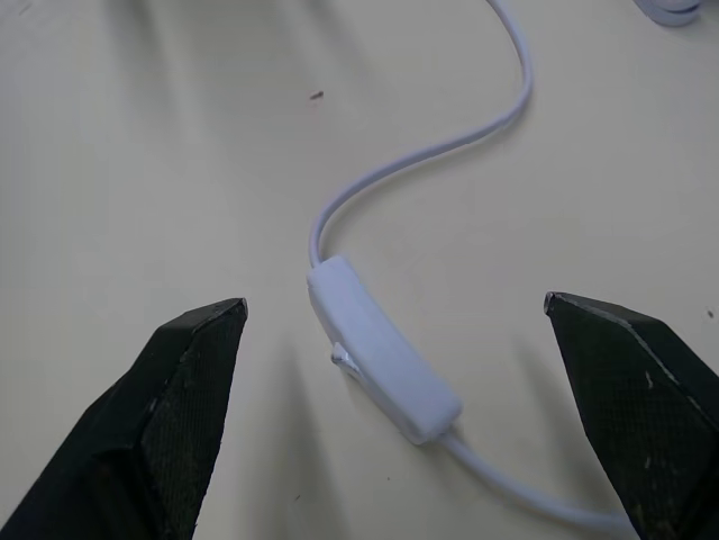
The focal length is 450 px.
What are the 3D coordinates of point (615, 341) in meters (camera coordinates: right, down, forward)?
(0.045, 0.012, 0.076)

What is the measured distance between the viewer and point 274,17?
0.718ft

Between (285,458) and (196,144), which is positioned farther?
(196,144)

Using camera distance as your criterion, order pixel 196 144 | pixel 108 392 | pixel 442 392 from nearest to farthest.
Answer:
1. pixel 108 392
2. pixel 442 392
3. pixel 196 144

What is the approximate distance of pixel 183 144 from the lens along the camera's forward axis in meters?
0.185

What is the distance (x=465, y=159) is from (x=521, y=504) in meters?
0.123

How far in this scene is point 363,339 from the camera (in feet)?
0.414

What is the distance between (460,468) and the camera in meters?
0.125

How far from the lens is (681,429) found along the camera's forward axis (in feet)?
0.200

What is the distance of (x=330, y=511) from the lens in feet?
0.397

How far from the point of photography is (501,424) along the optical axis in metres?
0.128

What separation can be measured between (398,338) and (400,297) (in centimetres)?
2.4

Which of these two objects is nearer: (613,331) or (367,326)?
(613,331)

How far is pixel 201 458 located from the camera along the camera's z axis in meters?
0.074

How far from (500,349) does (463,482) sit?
4.1cm

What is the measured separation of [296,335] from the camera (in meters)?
0.140

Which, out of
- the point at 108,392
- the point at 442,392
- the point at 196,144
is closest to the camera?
the point at 108,392

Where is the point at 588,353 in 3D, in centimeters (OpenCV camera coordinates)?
(4.5, 1.6, 8.5)

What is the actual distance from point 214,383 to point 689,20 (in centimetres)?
28.2

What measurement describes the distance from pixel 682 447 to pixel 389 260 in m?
0.104

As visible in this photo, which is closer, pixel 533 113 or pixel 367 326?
pixel 367 326

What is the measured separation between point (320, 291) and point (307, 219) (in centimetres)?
3.8

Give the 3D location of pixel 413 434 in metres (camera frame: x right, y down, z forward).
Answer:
(0.017, 0.045, 0.121)
